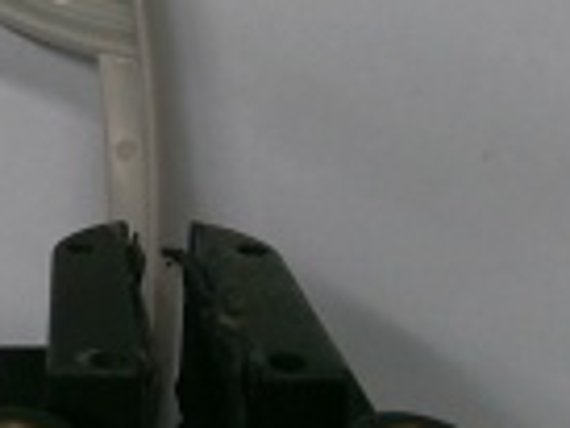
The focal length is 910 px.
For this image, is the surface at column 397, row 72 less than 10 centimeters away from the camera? No
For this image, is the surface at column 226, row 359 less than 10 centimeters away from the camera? Yes
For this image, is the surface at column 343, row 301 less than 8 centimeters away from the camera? No
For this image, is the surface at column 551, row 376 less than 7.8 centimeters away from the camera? No
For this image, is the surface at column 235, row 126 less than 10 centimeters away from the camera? No
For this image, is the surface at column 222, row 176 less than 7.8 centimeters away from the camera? No
